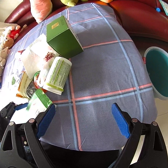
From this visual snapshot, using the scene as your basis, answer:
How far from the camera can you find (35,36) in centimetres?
35.2

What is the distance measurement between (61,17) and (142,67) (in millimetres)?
263

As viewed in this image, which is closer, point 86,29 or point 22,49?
point 86,29

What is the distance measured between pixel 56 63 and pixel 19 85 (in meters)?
0.16

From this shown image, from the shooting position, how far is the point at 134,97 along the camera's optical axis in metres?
0.16

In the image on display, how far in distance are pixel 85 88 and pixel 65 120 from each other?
102 millimetres

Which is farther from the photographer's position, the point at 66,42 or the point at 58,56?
the point at 58,56

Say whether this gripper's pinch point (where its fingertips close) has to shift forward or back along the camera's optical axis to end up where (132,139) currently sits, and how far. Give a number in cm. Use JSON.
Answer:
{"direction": "back", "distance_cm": 8.5}

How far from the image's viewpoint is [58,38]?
0.15 meters

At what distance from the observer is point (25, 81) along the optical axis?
208mm

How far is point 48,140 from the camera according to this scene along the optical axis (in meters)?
0.19

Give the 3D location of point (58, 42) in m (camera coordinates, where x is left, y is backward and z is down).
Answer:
(0.060, -0.161, -0.098)

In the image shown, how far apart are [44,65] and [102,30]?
0.23 metres

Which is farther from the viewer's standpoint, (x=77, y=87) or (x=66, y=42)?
(x=77, y=87)

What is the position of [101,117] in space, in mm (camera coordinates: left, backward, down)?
(-42, -172, 80)

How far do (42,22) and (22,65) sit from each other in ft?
1.21

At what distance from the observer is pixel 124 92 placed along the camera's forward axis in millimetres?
171

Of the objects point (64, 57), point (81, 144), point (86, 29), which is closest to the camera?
point (81, 144)

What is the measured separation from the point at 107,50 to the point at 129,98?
5.56 inches

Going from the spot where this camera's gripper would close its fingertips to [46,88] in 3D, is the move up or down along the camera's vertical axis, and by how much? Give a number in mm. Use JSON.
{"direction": "up", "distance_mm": 24}

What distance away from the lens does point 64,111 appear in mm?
200

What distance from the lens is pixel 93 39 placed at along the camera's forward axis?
0.23 metres

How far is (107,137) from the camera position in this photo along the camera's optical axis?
6.12 inches

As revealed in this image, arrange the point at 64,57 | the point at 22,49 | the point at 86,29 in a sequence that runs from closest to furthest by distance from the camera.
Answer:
the point at 64,57, the point at 86,29, the point at 22,49

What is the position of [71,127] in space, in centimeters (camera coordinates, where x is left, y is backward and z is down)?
(3.3, -18.5, 11.4)

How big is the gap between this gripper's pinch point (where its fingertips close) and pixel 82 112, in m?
0.07

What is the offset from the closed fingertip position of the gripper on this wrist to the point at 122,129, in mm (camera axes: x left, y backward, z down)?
(-42, 59, 16)
